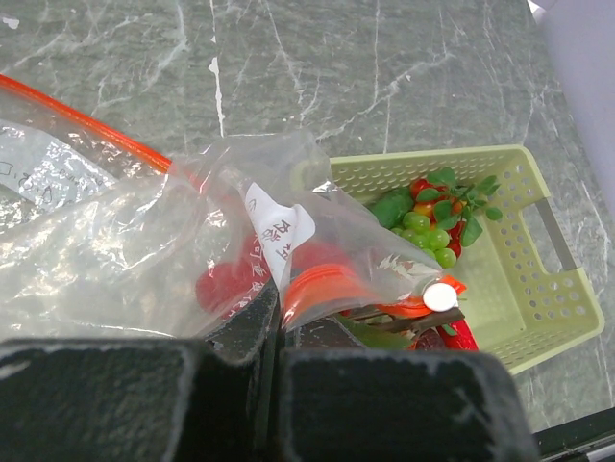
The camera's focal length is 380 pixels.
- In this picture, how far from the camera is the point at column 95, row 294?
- 28.5 cm.
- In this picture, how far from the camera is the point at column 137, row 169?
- 32.9 cm.
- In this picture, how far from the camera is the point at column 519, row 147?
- 41.2 cm.
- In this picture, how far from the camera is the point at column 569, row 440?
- 41.8 cm.
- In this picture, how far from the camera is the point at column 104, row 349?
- 3.4 cm.
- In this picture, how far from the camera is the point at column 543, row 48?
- 67.2 cm.
